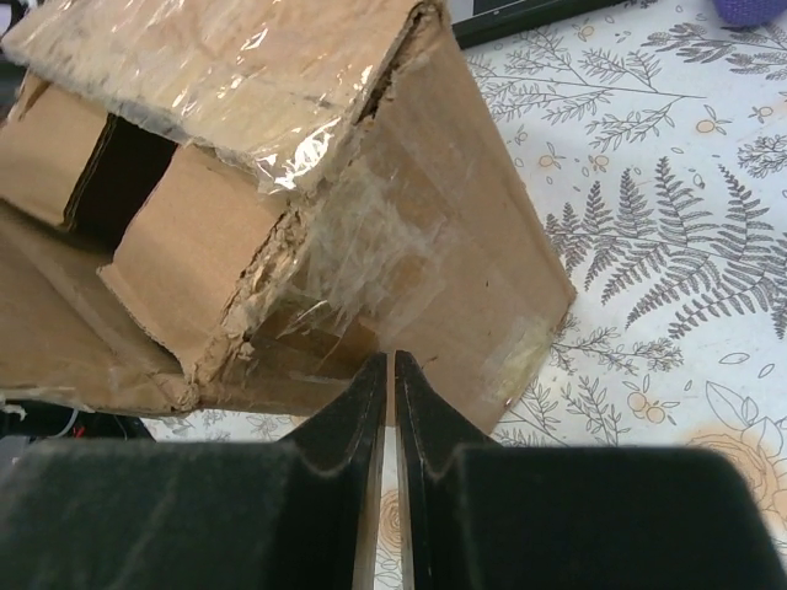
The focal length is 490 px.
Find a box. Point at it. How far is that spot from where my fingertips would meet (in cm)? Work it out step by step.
Where the fingertips would meet: at (389, 362), depth ≈ 14.9 cm
Box: at (337, 214), depth ≈ 10.9 cm
Forward = object depth − fingertip depth = 10.9 − 14.9 = -4.0 cm
Right of the fingertips ≈ -1.1 cm
Down from the fingertips ≈ -3.8 cm
Distance = √(forward² + right² + down²) = √((-4.0)² + (-1.1)² + (-3.8)²) = 5.6 cm
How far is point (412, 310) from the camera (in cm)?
15.4
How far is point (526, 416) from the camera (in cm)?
27.5
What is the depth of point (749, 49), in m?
0.27
